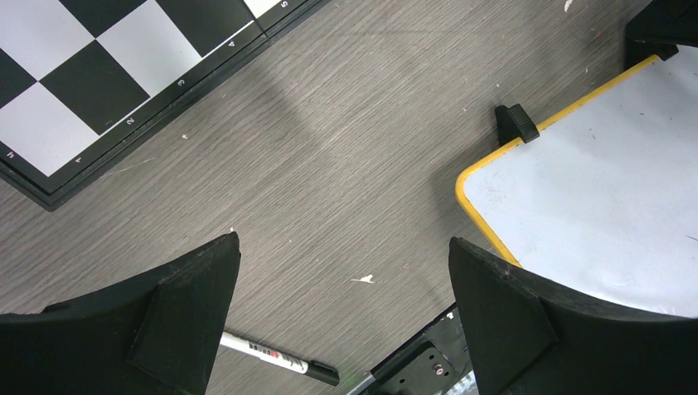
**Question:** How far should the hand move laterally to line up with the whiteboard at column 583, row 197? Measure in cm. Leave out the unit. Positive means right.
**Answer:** 17.9

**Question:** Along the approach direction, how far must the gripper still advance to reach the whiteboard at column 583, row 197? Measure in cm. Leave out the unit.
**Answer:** 8.9

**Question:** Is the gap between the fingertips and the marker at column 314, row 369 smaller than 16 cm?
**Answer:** Nope.

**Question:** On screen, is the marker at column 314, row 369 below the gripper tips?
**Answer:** Yep.

